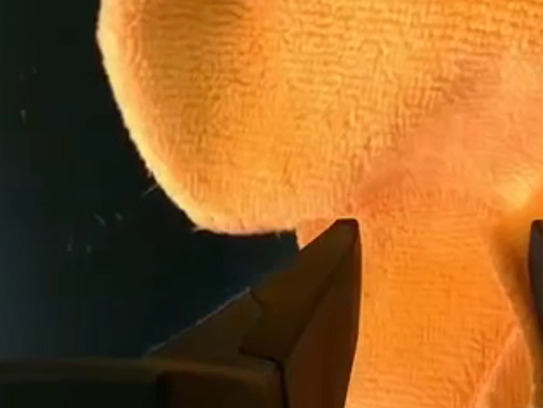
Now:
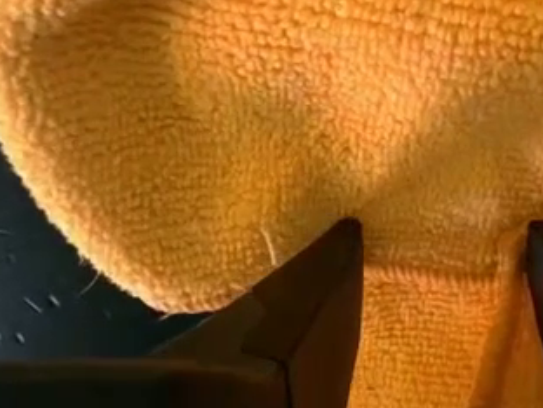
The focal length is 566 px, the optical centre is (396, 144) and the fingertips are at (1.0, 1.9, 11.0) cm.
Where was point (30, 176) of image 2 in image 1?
[123, 102]
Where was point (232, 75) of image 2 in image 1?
[280, 39]
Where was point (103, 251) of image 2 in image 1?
[161, 168]
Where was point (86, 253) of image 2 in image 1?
[150, 167]
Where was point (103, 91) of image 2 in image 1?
[185, 50]
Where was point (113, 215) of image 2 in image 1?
[172, 142]
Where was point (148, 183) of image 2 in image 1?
[200, 126]
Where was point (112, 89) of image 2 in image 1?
[191, 50]
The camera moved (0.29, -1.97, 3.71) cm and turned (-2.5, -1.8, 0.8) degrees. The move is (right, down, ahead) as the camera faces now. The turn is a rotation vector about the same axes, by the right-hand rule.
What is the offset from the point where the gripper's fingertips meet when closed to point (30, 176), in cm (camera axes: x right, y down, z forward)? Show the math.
Same point in image 1: (123, 102)
Lens distortion: small
Without the rotation = (123, 102) rotated by (2.5, 1.8, -0.8) degrees = (143, 82)
Disparity in x = 143 - 30 = 113 px
Pixels from centre = 143 - 396 = -253 px
Depth = (focal length * move right - pixels from centre * move ahead) / disparity = (566 * 0.29 - (-253) * 3.71) / 113 = (164.14 - (-938.63)) / 113 = 1102.77 / 113 = 9.8 cm
Right of the camera = (x - centre x) * depth / focal length = (30 - 396) * 9.8 / 566 = -6.3 cm
Down from the camera = (y - centre y) * depth / focal length = (176 - 144) * 9.8 / 566 = 0.6 cm
From the fingertips = (right, down, depth) - fingertips = (-6.3, 0.6, 9.8) - (1.0, 1.9, 11.0) = (-7.3, -1.3, -1.2) cm
Between the fingers? no
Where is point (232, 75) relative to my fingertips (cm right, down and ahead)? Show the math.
Same point in image 1: (280, 39)
Lens distortion: small
Without the rotation = (280, 39) rotated by (2.5, 1.8, -0.8) degrees = (296, 15)
Disparity in x = 296 - 232 = 64 px
Pixels from centre = 296 - 396 = -100 px
Depth = (focal length * move right - pixels from centre * move ahead) / disparity = (566 * 0.29 - (-100) * 3.71) / 64 = (164.14 - (-371)) / 64 = 535.14 / 64 = 8.4 cm
Right of the camera = (x - centre x) * depth / focal length = (232 - 396) * 8.4 / 566 = -2.4 cm
Down from the camera = (y - centre y) * depth / focal length = (75 - 144) * 8.4 / 566 = -1.0 cm
From the fingertips = (right, down, depth) - fingertips = (-2.4, -1.0, 8.4) - (1.0, 1.9, 11.0) = (-3.4, -2.9, -2.6) cm
Between the fingers? no
